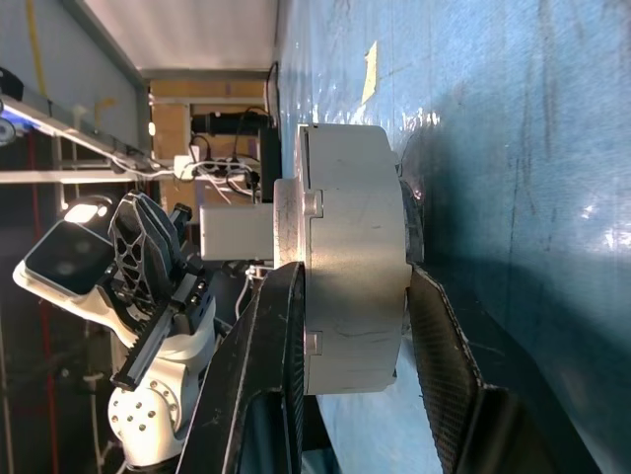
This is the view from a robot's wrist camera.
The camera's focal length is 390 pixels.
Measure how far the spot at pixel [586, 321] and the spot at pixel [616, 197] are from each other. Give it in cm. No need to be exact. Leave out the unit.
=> 2
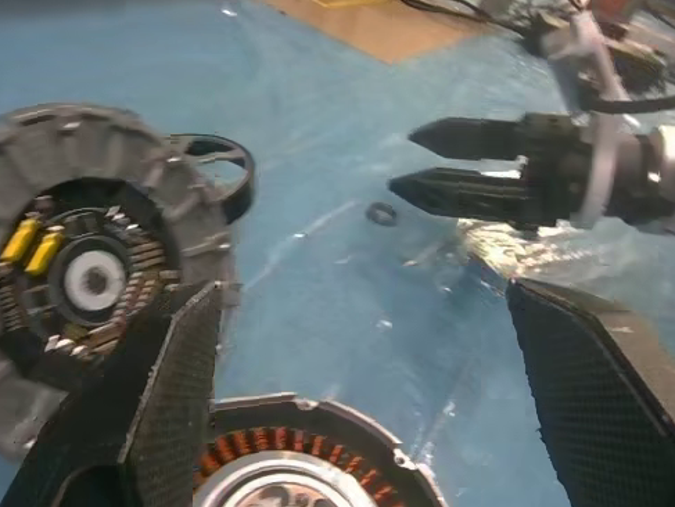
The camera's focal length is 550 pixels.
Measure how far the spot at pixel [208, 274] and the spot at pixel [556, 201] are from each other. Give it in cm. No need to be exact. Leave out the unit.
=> 20
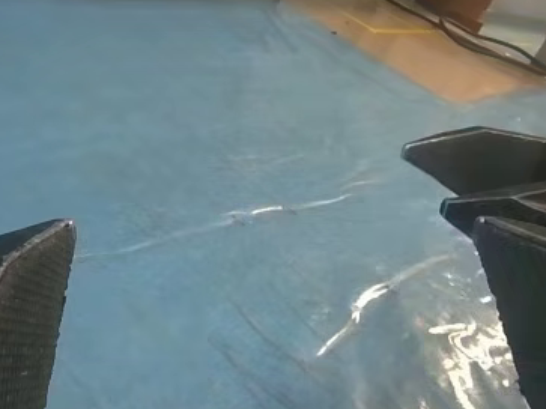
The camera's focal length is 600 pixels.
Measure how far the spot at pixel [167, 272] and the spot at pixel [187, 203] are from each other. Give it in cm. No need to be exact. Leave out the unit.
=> 5
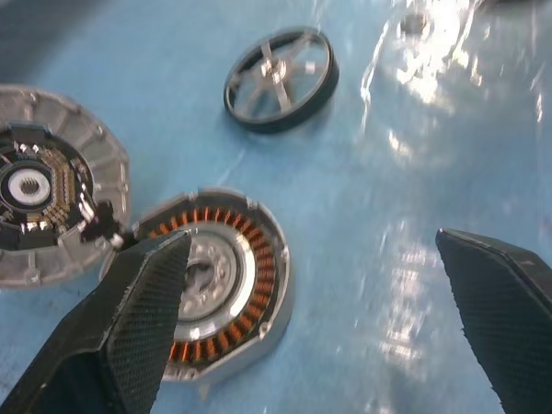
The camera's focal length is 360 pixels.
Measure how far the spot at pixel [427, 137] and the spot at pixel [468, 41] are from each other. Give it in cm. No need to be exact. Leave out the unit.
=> 11
